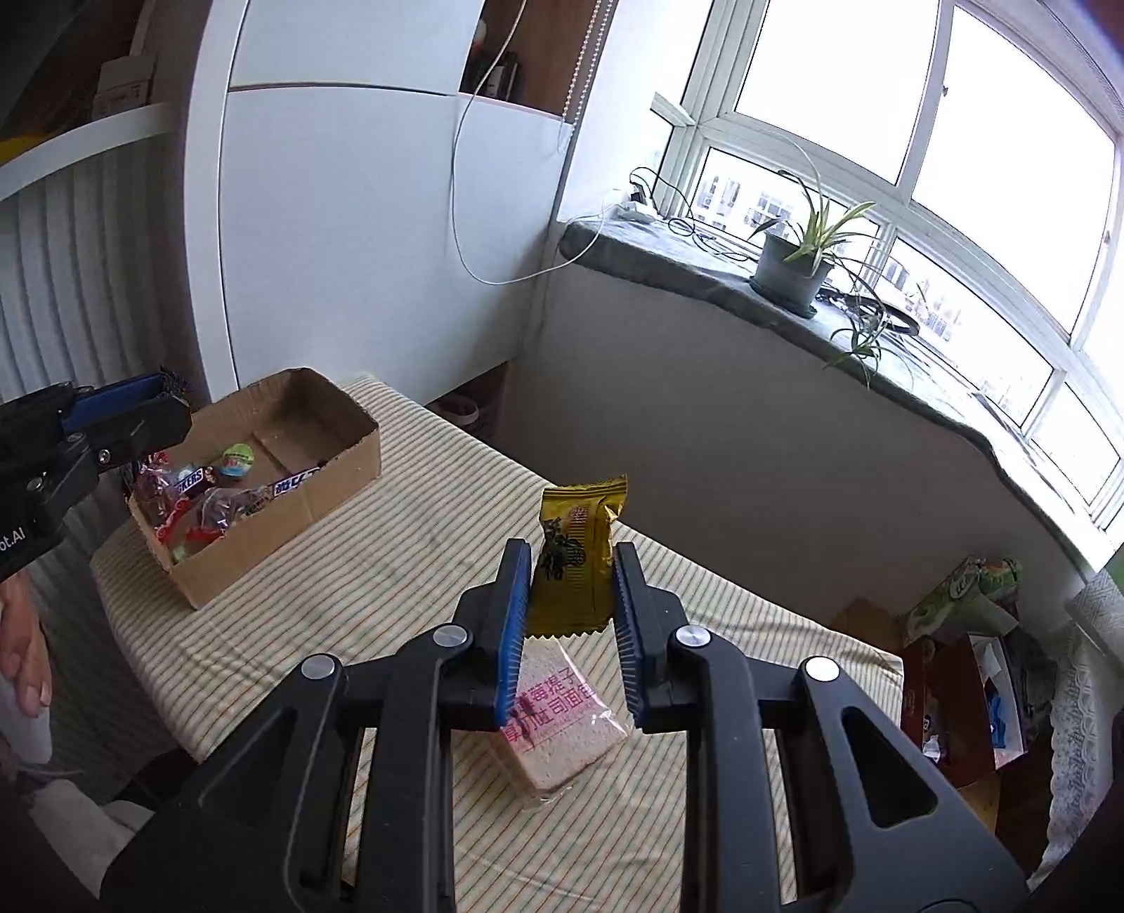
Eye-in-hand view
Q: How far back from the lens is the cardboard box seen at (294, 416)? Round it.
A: About 44 cm
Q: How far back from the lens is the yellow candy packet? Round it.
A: About 11 cm
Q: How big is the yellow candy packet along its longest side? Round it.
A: About 4 cm
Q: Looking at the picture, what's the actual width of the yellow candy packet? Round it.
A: About 2 cm
